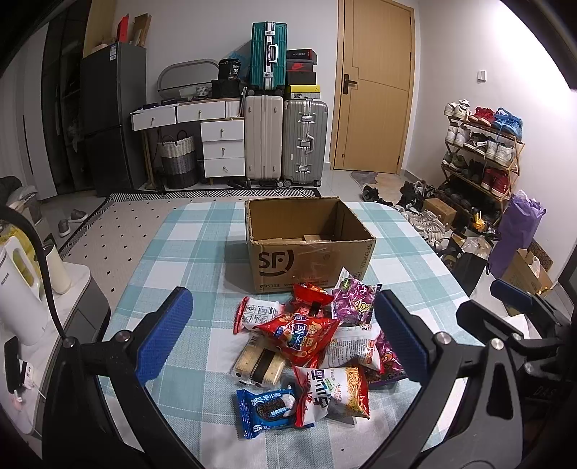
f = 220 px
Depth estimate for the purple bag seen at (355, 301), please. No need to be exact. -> around 30 centimetres
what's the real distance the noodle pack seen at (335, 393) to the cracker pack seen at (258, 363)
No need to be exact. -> around 11 centimetres
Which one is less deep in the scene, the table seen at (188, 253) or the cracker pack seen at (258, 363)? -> the cracker pack
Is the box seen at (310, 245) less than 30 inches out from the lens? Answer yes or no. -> yes
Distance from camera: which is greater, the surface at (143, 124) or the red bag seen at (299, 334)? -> the surface at (143, 124)
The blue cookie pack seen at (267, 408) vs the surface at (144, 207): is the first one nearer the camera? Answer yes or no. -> yes
